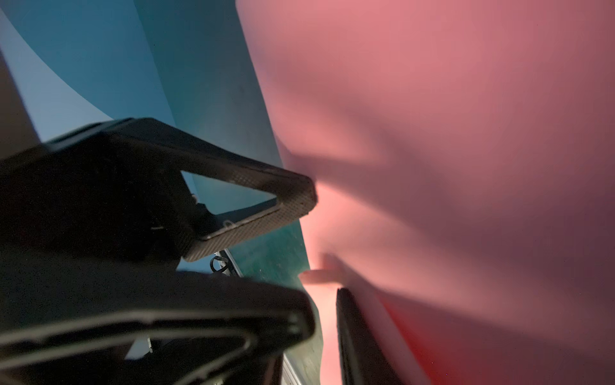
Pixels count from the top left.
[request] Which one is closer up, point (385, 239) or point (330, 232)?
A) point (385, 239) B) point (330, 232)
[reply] A
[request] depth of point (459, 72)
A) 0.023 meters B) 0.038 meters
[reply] B
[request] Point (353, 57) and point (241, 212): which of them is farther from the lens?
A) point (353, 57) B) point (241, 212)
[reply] B
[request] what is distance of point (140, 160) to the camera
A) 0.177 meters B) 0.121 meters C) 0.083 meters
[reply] C
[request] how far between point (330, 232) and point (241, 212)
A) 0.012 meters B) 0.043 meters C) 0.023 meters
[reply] B
